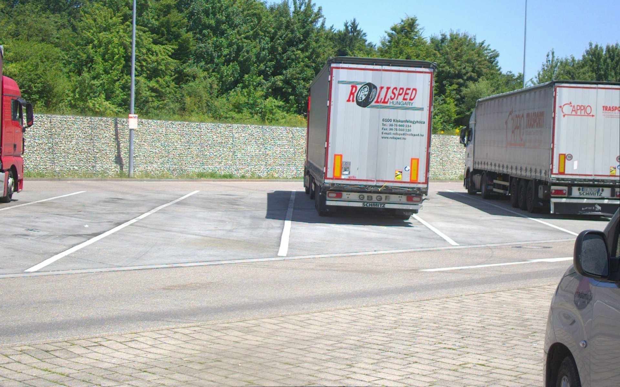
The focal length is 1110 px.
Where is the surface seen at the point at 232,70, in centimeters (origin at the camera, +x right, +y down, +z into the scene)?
(-387, -603, 5645)

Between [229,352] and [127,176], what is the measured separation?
39.0m

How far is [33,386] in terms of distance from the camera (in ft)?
22.5

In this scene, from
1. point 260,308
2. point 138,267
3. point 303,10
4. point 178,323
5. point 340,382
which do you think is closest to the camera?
point 340,382

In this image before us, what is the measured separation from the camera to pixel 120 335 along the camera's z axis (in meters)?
8.69

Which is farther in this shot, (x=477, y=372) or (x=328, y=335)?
(x=328, y=335)

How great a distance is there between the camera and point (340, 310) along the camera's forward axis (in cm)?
1144

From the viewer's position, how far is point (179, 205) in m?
30.5

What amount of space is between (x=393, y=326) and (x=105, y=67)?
4260cm

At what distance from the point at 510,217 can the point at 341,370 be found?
24.8 meters

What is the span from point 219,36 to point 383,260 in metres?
39.8

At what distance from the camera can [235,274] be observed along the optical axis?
1563 cm

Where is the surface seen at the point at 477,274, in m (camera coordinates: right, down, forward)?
(2.44, 1.22, 15.97)

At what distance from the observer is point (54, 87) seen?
159 ft

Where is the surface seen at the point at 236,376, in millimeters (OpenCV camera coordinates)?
(-479, 1251, 7429)

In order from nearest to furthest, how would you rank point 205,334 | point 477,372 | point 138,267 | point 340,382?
point 340,382 < point 477,372 < point 205,334 < point 138,267

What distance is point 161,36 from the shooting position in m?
54.9

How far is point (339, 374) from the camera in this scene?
769cm

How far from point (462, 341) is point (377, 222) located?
60.8 feet

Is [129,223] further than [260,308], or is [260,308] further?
[129,223]

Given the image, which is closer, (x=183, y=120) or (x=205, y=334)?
(x=205, y=334)

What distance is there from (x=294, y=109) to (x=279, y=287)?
45677 mm

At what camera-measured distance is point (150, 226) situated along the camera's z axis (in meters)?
23.8
